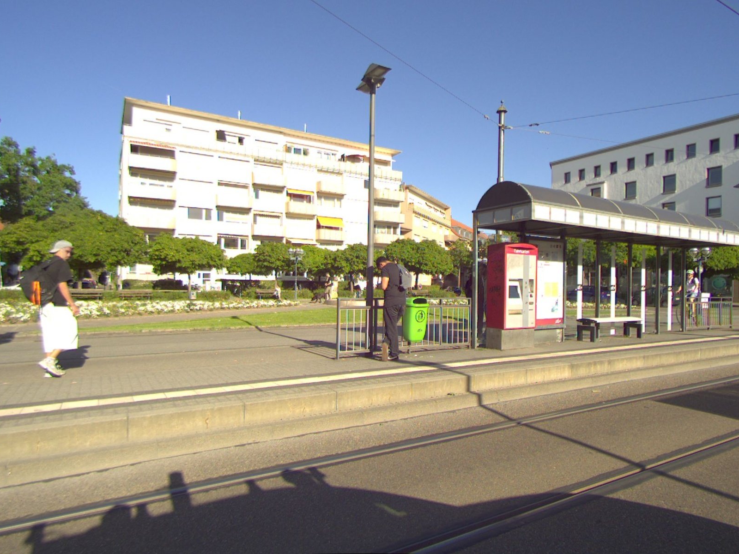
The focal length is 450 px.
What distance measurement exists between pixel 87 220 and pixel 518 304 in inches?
1190

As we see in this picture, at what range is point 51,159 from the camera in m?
65.9

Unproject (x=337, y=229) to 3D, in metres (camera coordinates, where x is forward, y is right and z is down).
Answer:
(55.16, -3.87, -5.54)

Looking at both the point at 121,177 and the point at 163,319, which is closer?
the point at 163,319

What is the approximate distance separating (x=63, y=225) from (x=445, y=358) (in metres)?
30.0

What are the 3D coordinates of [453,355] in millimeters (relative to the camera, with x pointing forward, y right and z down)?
(7342, 1357, 1214)

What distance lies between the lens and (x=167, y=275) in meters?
44.8

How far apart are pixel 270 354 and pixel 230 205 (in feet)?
148

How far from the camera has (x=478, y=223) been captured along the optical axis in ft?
28.2

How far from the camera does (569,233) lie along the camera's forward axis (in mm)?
10264

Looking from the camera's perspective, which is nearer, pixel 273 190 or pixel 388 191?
pixel 273 190

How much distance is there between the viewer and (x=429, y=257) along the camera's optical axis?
41.1 m

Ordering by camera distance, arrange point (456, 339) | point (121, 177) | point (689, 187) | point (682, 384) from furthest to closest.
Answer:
point (689, 187) → point (121, 177) → point (456, 339) → point (682, 384)

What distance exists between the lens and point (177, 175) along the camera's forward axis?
1849 inches

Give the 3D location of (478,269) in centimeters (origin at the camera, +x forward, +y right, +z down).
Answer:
(997, 239, -16)

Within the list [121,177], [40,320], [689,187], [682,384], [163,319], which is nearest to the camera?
[40,320]

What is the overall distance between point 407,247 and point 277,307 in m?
22.9

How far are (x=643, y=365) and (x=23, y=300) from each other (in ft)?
30.0

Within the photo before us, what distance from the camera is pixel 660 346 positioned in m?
8.49

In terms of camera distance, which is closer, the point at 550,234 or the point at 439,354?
the point at 439,354

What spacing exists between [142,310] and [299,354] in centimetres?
1175

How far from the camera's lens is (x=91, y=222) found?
2970 centimetres

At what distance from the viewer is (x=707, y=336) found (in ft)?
33.4
